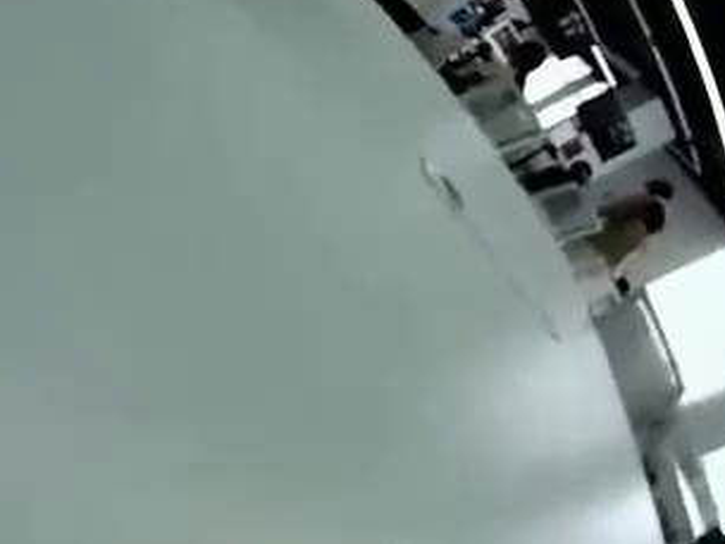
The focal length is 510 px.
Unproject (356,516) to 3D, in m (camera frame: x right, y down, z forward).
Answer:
(-0.003, 0.084, 0.161)

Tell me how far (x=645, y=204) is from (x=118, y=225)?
3.584 m

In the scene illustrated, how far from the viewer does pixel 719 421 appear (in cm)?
354.2

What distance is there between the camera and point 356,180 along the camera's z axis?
0.314m

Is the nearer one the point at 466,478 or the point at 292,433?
the point at 292,433

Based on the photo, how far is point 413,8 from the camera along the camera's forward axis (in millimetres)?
2328

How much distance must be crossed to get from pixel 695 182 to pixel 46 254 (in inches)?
257.95

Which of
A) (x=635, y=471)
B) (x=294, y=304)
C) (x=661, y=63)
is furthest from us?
(x=661, y=63)

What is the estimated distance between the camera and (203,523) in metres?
0.114

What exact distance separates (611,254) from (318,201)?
3.377m

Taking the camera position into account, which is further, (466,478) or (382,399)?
(466,478)

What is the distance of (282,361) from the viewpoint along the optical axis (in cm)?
17.5

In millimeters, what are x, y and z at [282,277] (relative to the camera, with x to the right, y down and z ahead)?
(-32, 2, 200)

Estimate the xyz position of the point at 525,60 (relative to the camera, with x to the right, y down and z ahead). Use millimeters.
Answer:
(956, -1329, 2793)

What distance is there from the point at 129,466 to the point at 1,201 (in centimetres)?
8.0

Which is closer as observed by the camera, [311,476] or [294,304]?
[311,476]

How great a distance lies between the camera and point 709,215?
15.673ft

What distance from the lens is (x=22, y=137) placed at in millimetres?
126

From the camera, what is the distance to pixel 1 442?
0.084 m

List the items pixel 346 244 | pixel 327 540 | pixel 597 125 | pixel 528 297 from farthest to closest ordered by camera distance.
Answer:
pixel 597 125
pixel 528 297
pixel 346 244
pixel 327 540

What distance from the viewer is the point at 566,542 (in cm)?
30.7

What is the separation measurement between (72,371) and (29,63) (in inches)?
4.50

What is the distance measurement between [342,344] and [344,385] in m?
0.020
